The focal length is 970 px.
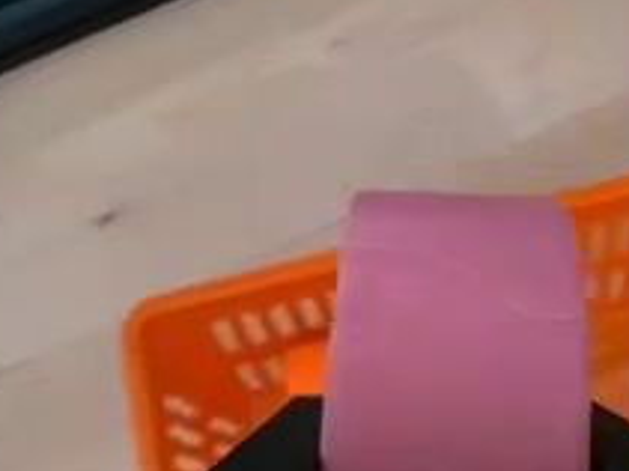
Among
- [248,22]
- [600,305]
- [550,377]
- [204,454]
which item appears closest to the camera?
[550,377]

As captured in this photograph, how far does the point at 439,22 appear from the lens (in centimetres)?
30.4

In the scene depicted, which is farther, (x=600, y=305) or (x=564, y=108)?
(x=564, y=108)

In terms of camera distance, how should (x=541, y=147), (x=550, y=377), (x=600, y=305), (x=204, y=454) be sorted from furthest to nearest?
(x=541, y=147)
(x=600, y=305)
(x=204, y=454)
(x=550, y=377)

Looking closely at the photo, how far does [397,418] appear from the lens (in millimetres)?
84

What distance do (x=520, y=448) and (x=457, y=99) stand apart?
0.220m

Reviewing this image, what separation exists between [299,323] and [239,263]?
0.184 feet

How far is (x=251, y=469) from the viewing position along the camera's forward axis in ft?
0.277

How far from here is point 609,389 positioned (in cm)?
24.9

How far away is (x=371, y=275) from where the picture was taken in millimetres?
91

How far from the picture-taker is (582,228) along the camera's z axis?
22.2 cm

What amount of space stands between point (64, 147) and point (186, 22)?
5.7 cm

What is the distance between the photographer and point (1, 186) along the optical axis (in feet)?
0.988

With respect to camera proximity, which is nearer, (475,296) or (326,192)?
(475,296)

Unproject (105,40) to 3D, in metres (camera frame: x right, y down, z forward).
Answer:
(-0.068, -0.063, 0.319)

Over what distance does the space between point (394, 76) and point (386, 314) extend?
0.717 feet

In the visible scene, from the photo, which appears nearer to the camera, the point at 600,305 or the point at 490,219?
the point at 490,219

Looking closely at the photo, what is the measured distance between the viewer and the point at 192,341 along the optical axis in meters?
0.223

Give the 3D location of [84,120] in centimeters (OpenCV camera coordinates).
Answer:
(-7.2, -3.6, 30.7)

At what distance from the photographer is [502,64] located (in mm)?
295

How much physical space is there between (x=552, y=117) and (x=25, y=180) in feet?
0.530

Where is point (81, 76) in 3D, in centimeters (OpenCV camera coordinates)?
(-7.4, -5.1, 31.4)
